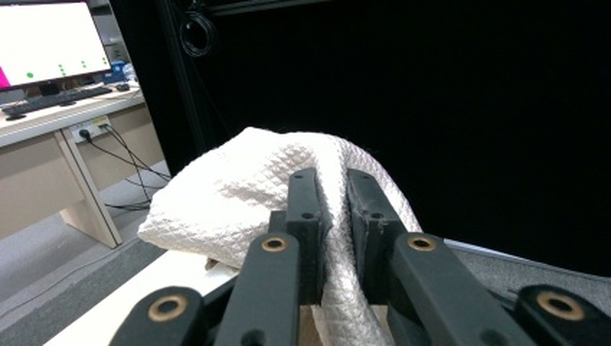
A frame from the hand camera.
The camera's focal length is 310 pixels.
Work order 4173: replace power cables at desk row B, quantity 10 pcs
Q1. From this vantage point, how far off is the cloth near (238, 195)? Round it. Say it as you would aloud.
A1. Thirteen centimetres.

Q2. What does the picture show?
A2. A black two-fingered gripper holds a white textured cloth in front of a black backdrop, with a desk and a monitor at the left.

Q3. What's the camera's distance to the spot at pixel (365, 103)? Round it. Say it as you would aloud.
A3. One hundred twelve centimetres.

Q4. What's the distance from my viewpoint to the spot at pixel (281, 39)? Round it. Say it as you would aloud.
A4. One hundred sixteen centimetres.

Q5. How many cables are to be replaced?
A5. 10 pcs

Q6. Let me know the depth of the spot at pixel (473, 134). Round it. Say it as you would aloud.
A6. One hundred one centimetres.

